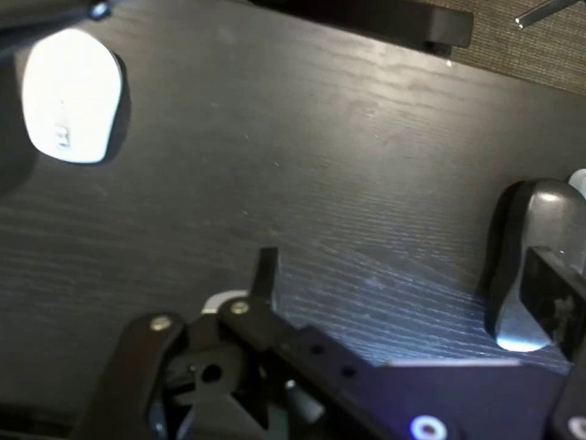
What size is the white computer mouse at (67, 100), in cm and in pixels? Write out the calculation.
Real span ≈ 9.8 cm
Edge pixels: (53, 156), (86, 32)
Span in pixels = √((86 - 53)² + (156 - 32)²) = 128 px
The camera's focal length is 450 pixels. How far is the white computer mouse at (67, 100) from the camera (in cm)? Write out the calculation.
Distance = focal length × real span / span in pixels = 450 × 9.8 / 128 = 34.5 cm
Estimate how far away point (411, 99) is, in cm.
41.5
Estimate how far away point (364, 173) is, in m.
0.42
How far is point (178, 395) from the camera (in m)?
0.11
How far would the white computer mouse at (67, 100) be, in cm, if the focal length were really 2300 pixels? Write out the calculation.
Distance = focal length × real span / span in pixels = 2300 × 9.8 / 128 = 176.1 cm
